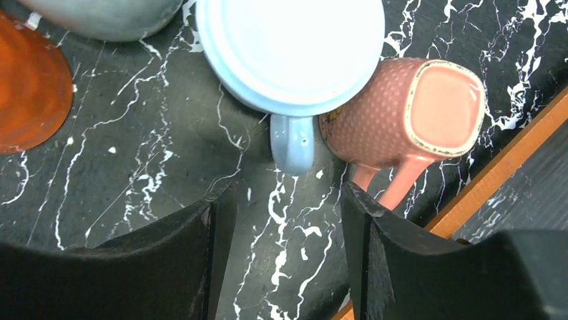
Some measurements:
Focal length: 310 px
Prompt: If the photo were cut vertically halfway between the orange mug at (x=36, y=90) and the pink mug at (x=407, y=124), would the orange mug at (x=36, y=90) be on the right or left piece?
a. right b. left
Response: b

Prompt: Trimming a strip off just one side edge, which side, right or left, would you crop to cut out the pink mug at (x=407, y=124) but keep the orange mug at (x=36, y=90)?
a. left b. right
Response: b

